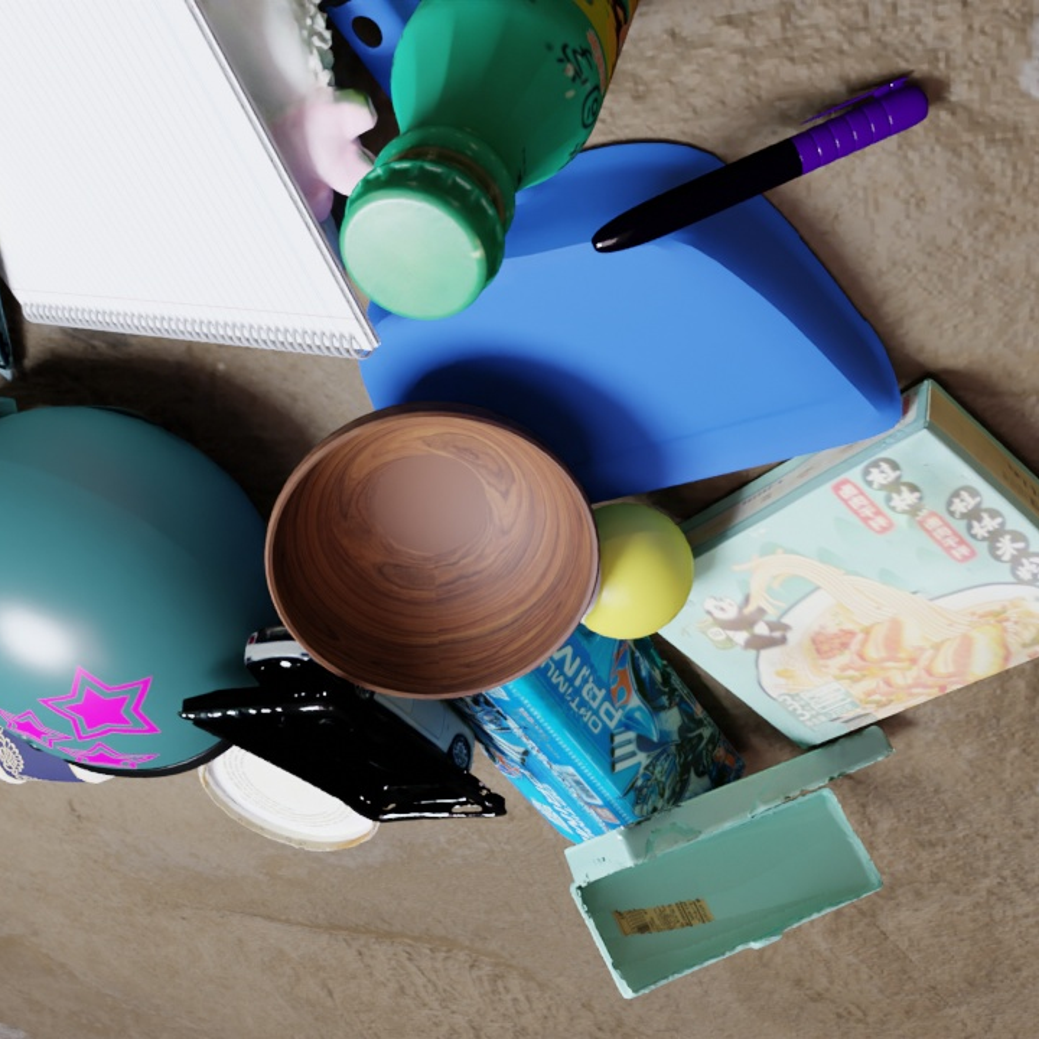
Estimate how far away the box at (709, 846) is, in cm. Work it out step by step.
Edges: (572, 881), (892, 750)
Physical size parallel to the image plane ≈ 18.6 cm
Apparent size = √((892 − 572)² + (881 − 750)²) = 346 px
Focal length ≈ 1320 px
Depth = focal length × physical size ÷ apparent size = 1320 × 18.6 ÷ 346 = 71.0 cm
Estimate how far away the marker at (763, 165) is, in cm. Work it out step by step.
Edges: (594, 246), (925, 93)
Physical size parallel to the image plane ≈ 13.7 cm
Apparent size = √((925 − 594)² + (246 − 93)²) = 365 px
Depth = focal length × physical size ÷ apparent size = 1320 × 13.7 ÷ 365 = 49.5 cm
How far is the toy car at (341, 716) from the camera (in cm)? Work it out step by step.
Edges: (246, 666), (505, 810)
Physical size parallel to the image plane ≈ 15.7 cm
Apparent size = √((505 − 246)² + (810 − 666)²) = 296 px
Depth = focal length × physical size ÷ apparent size = 1320 × 15.7 ÷ 296 = 70.0 cm
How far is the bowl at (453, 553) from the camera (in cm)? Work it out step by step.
Edges: (265, 553), (599, 553)
Physical size parallel to the image plane ≈ 15.4 cm
Apparent size = 599 − 265 = 334 px
Depth = focal length × physical size ÷ apparent size = 1320 × 15.4 ÷ 334 = 60.9 cm
